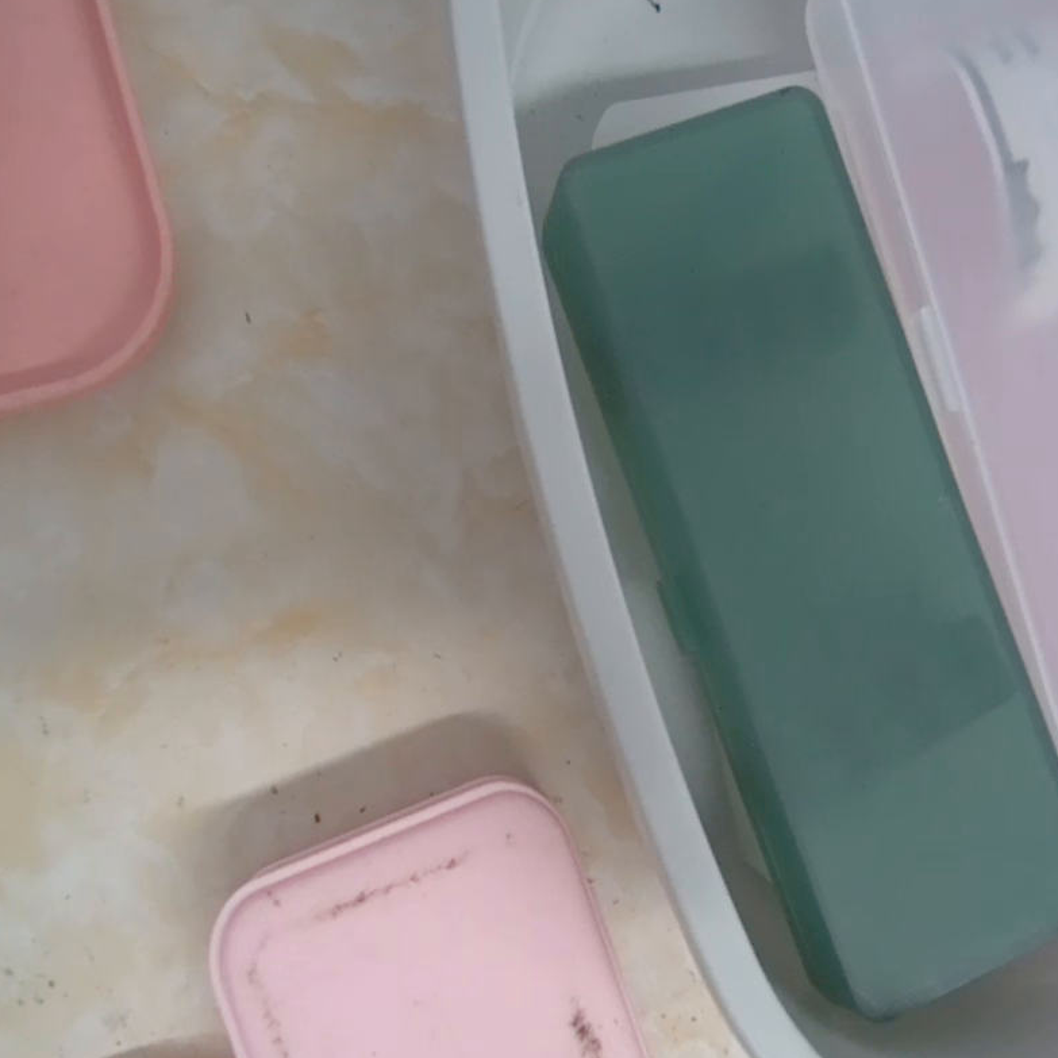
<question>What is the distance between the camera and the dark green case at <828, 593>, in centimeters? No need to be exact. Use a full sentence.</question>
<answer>The estimated depth of the dark green case at <828, 593> from the camera is 21cm.</answer>
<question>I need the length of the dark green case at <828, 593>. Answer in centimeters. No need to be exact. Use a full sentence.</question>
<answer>End to end, the dark green case at <828, 593> spans about 19cm.</answer>
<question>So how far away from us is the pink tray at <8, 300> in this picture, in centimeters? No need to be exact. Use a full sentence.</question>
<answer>The range from the camera to the pink tray at <8, 300> is 23cm.</answer>
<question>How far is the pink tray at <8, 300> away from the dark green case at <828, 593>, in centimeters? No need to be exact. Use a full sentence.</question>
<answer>The dark green case at <828, 593> lies at a distance from the pink tray at <8, 300> of about 22cm.</answer>
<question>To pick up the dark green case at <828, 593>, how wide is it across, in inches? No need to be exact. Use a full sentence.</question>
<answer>A gripper closing on the dark green case at <828, 593> needs an opening of about 3in.</answer>
